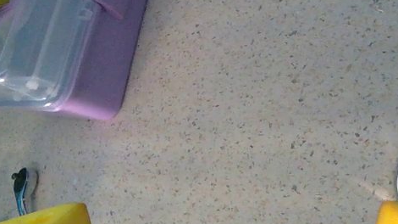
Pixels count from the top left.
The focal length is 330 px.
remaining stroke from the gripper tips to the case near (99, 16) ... 265 mm
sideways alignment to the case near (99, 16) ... Left 132 mm
